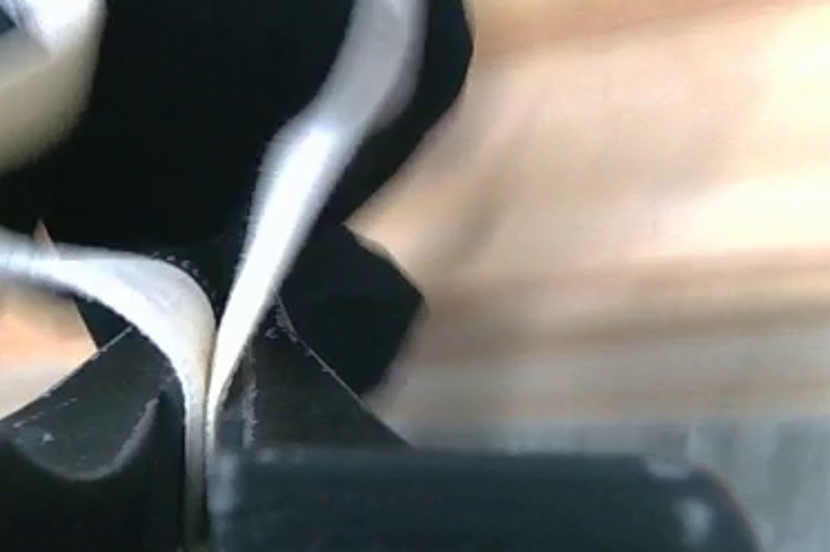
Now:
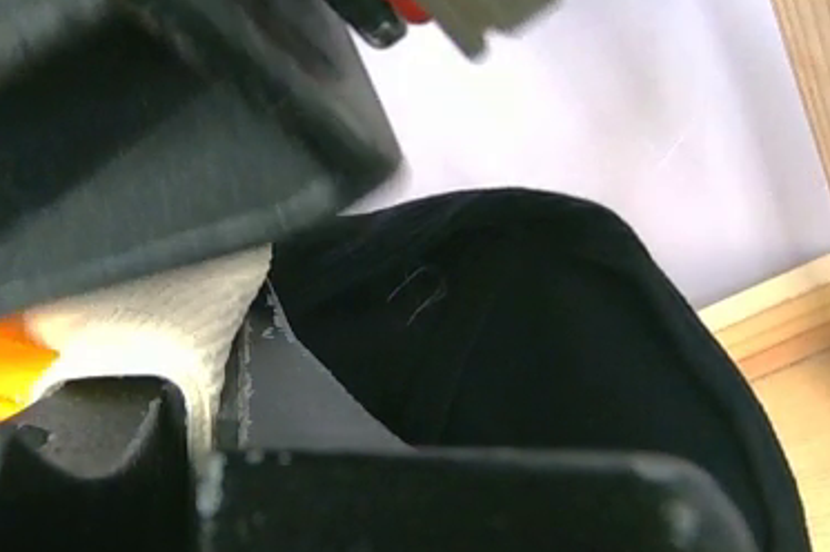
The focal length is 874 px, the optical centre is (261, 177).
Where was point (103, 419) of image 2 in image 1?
on the gripper
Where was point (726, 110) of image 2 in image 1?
out of view
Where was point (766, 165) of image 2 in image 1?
out of view
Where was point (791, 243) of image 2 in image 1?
out of view
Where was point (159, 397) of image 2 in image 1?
on the gripper
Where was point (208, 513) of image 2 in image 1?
on the gripper
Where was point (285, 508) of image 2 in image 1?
on the gripper
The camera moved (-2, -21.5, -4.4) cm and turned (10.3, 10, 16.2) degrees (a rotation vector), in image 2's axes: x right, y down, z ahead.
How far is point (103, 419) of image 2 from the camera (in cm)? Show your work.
Same point in image 1: it moves with the camera, so can't triangulate
Estimated depth: about 8.1 cm
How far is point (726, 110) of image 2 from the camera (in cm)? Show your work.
Same point in image 1: out of view, so can't triangulate
Estimated depth: about 39.5 cm
